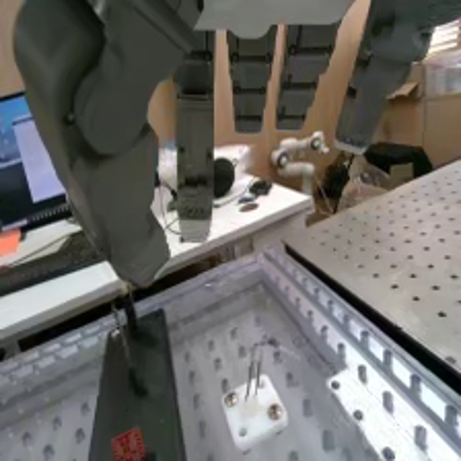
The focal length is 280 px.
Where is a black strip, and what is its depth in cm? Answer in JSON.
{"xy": [429, 359], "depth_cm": 22.0}
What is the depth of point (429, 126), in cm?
247.9
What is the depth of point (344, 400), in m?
0.203
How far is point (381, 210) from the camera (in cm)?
44.5
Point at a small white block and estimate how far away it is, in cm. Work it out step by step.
Position in the image: (250, 422)
Opposite edges: (229, 426), (280, 400)
Apparent size = √((280 - 229)² + (426 - 400)²) = 57 px
Actual size ≈ 4.0 cm
Distance from the camera = focal length × actual size / apparent size = 280 × 4.0 / 57 = 19.6 cm
